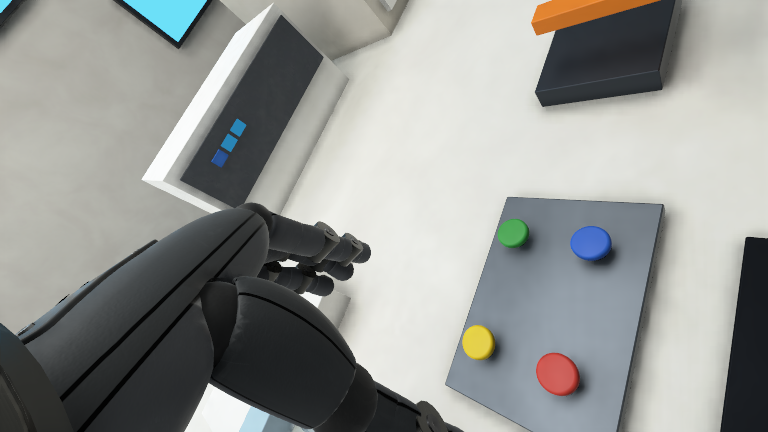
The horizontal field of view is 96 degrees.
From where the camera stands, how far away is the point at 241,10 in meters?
1.341

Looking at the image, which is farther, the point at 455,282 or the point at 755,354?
the point at 455,282

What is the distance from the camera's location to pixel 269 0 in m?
1.230

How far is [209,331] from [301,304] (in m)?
0.020

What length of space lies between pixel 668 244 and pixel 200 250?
49.9 centimetres

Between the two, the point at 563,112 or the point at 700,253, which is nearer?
the point at 700,253

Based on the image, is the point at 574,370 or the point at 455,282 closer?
the point at 574,370

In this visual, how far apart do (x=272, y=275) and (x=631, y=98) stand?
59.0 cm

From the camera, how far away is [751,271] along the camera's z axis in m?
0.344

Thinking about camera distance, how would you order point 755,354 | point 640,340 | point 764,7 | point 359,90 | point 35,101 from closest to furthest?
point 755,354
point 640,340
point 764,7
point 359,90
point 35,101

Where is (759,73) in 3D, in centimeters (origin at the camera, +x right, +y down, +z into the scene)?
(46.3, -17.6, 42.8)

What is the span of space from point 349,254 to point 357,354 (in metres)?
0.522

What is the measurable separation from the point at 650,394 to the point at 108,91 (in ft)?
10.875

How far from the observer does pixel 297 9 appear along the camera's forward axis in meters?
1.216

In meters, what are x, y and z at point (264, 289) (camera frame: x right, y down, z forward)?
(-0.027, 0.017, 0.078)

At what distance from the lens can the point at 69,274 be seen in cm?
245.6

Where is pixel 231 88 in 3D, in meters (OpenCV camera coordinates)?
(-0.417, -0.349, 0.950)

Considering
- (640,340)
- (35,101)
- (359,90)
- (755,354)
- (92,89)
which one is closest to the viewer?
(755,354)

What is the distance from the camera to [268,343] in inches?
2.86

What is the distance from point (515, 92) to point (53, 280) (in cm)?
314.8

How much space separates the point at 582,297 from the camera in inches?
16.68

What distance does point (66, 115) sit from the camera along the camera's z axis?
2.376 meters

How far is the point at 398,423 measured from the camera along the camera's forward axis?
0.094m
